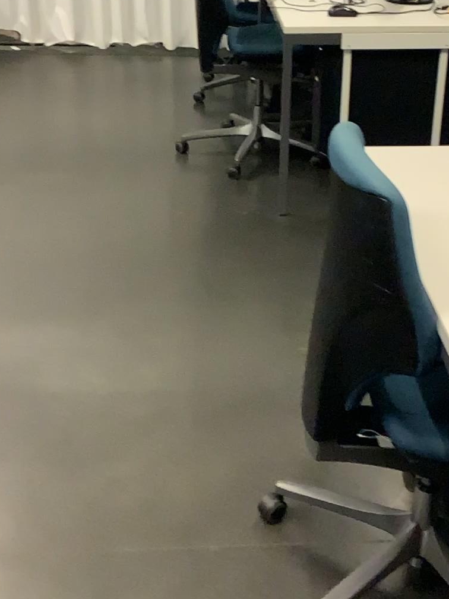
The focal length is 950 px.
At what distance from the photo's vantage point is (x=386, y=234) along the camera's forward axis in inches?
57.8

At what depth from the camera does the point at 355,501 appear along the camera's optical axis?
2128mm

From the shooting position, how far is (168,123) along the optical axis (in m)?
4.58

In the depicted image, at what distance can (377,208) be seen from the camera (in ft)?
4.83

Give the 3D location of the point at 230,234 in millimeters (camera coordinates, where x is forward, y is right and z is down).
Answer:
(3483, 23, -239)

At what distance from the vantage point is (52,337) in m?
2.84

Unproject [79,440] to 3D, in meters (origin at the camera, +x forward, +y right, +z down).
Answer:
(2.41, -0.36, 0.35)

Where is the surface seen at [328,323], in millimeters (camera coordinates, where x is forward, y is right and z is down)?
(1637, 180, 42)

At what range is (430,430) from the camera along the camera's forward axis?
5.49ft

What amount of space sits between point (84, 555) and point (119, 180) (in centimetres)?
214

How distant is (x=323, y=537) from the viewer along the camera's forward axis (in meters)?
2.09

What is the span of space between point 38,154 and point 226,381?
1965mm

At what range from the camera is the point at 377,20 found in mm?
3386

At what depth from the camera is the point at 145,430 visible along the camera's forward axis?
2445 millimetres
